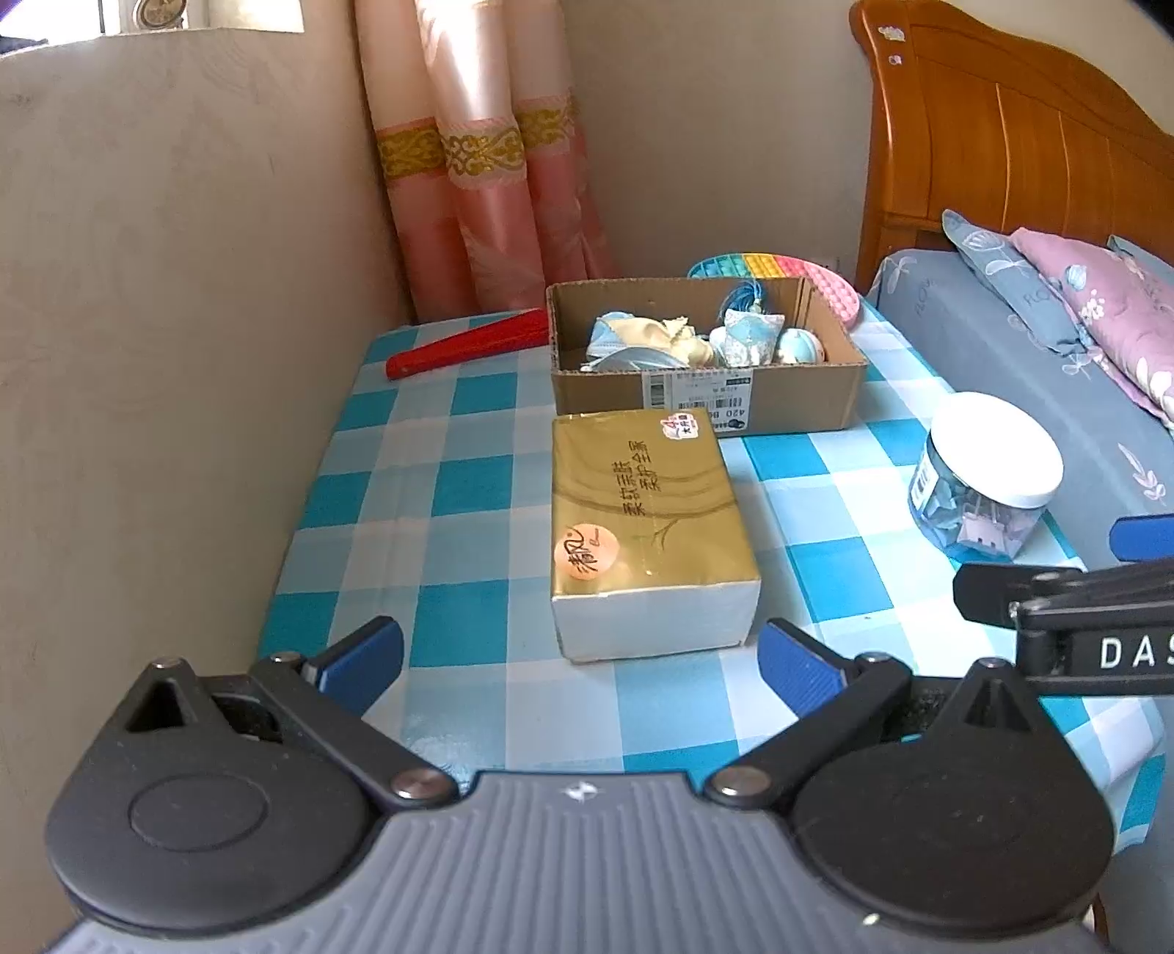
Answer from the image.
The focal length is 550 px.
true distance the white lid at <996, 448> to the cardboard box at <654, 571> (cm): 22.9
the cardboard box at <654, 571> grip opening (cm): 9.1
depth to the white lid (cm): 25.9
